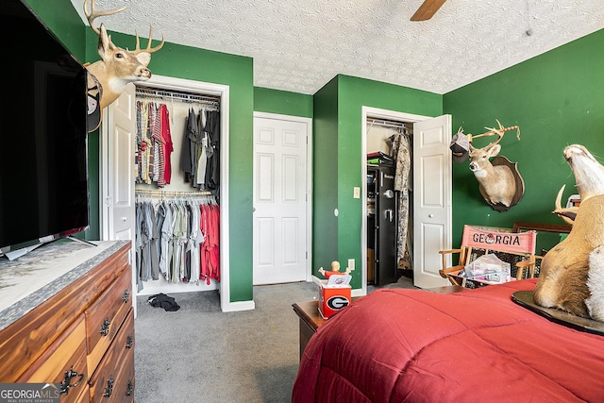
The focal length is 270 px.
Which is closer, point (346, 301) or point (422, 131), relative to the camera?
point (346, 301)

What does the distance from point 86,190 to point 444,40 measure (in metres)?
2.95

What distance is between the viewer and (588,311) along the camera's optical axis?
78 centimetres

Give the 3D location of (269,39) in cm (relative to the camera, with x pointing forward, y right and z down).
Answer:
(246, -30, -148)

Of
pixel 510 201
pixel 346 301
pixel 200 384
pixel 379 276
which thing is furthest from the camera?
pixel 379 276

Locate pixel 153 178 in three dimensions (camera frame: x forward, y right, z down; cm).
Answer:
(284, -156, -24)

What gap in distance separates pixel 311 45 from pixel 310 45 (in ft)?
0.06

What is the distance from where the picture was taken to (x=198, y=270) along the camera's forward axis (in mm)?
2977

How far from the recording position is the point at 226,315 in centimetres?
259

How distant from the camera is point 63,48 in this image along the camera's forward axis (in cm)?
105

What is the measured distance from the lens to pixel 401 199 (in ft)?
12.0

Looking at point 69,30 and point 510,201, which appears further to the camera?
point 510,201

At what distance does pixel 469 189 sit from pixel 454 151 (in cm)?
66

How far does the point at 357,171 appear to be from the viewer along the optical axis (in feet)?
10.8

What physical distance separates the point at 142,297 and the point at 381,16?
141 inches

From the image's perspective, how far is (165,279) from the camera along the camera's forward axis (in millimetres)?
3064

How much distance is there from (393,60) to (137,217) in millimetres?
3136

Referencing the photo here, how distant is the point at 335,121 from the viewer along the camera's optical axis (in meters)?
3.25

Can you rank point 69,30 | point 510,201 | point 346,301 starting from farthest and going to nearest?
point 510,201 > point 69,30 > point 346,301

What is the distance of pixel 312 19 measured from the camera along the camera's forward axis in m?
2.17

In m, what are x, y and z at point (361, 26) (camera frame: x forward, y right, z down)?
(2.26, 0.50, -1.46)

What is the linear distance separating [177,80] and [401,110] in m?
2.63

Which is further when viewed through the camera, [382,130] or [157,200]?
[382,130]
